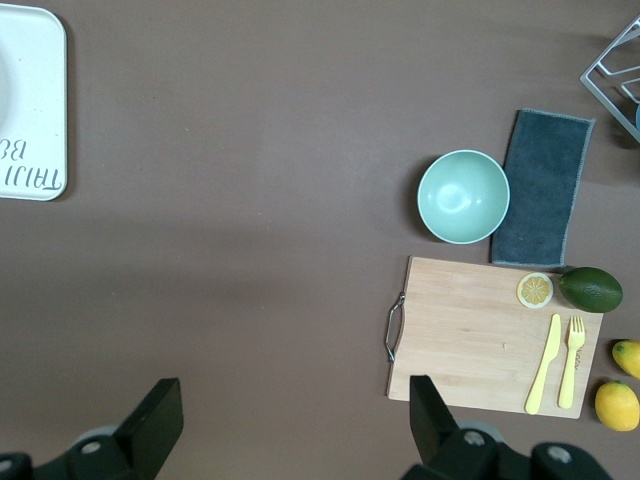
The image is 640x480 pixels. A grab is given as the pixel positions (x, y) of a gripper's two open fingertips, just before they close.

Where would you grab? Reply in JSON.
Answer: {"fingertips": [[575, 315], [598, 261]]}

